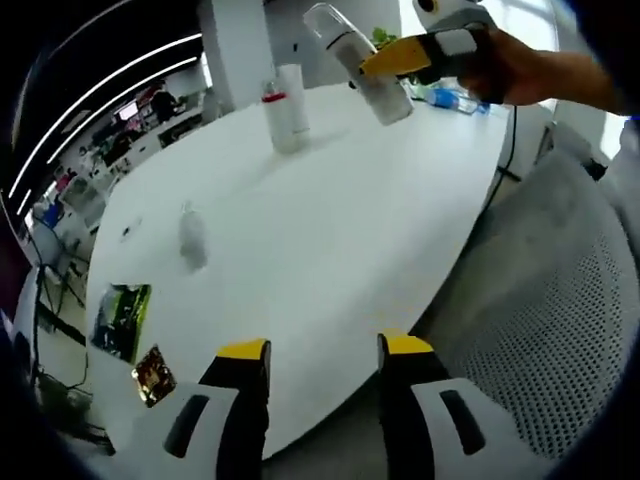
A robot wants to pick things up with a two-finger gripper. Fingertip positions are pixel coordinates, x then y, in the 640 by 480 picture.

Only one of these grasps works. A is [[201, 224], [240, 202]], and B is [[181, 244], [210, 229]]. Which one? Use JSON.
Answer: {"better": "B", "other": "finger_hits_object"}

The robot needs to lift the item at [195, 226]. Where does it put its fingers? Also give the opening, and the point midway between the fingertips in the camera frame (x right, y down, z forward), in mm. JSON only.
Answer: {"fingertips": [[176, 244], [215, 223]], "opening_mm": 69, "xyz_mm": [-183, -8, 263]}

